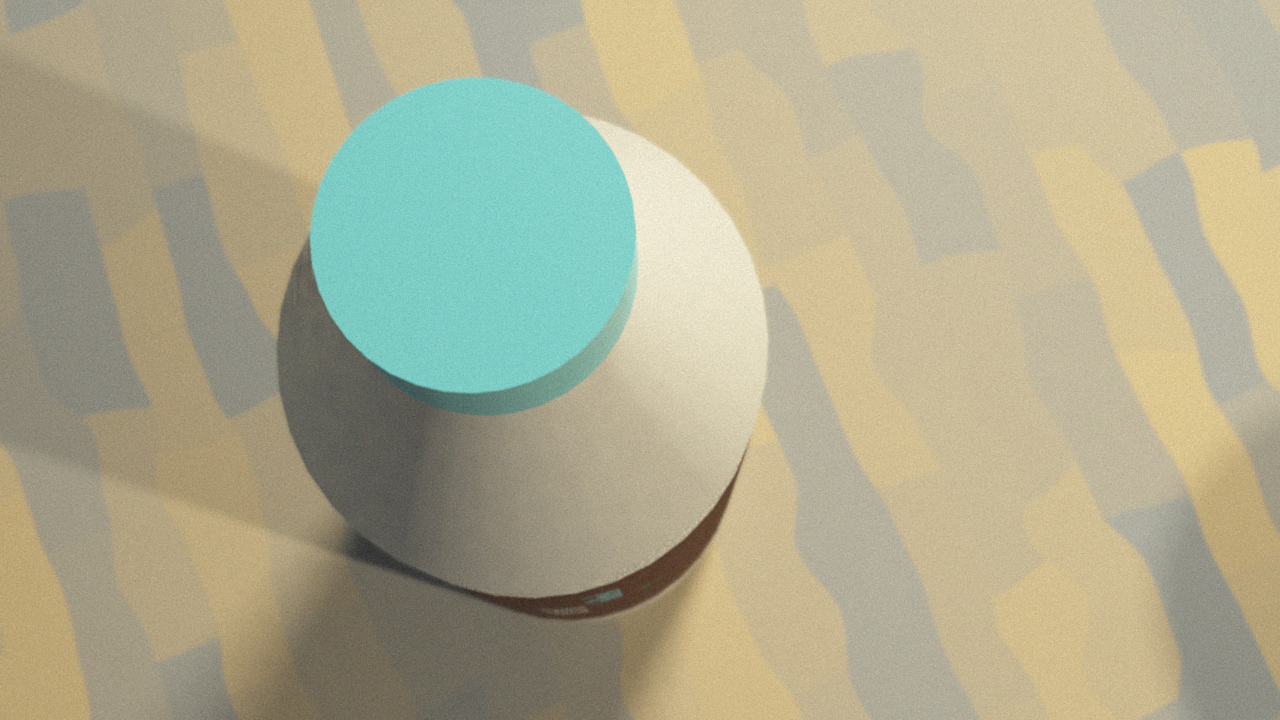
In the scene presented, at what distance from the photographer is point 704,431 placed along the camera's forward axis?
7.39 inches

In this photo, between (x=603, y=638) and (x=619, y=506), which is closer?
(x=619, y=506)

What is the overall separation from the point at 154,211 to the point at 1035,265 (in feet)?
0.571

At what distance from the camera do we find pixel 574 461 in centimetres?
17.5

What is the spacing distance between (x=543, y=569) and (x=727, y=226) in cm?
4.7

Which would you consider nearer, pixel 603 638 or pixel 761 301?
pixel 761 301

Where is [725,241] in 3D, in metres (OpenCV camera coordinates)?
(0.010, -0.014, 0.196)

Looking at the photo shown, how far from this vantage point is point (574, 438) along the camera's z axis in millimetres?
172

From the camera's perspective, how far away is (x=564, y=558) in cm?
18.9

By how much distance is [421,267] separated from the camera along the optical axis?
149mm

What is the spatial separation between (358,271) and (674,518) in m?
0.059

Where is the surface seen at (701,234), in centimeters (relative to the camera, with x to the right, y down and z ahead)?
(0.7, -1.5, 19.0)

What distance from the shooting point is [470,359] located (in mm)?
148

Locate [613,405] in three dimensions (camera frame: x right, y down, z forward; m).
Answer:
(-0.003, 0.005, 0.172)

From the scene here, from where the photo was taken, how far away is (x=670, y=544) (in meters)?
0.203

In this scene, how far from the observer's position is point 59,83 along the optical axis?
330 millimetres

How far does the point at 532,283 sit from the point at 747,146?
0.597 feet

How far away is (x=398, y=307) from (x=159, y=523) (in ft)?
0.596

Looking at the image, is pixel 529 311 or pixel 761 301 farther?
pixel 761 301

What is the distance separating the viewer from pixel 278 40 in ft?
1.085

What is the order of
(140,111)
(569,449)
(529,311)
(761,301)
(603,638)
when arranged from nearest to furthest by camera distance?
(529,311), (569,449), (761,301), (603,638), (140,111)

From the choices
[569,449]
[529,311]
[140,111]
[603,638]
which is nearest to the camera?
[529,311]

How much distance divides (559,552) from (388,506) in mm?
20
